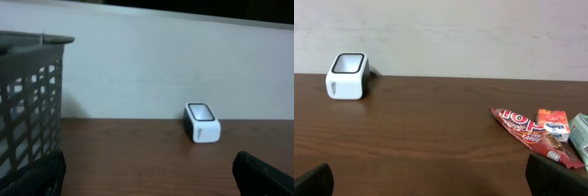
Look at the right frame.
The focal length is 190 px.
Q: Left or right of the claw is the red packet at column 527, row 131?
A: right
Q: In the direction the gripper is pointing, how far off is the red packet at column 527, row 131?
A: 0.230 m
